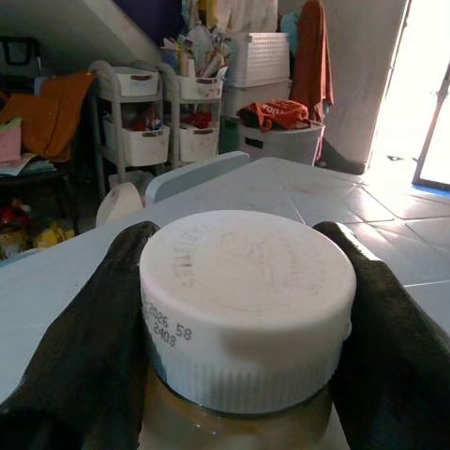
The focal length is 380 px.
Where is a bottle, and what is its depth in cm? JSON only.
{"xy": [248, 291], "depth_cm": 6.0}
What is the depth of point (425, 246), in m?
0.39
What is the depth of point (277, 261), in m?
0.07
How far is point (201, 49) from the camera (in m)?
1.48
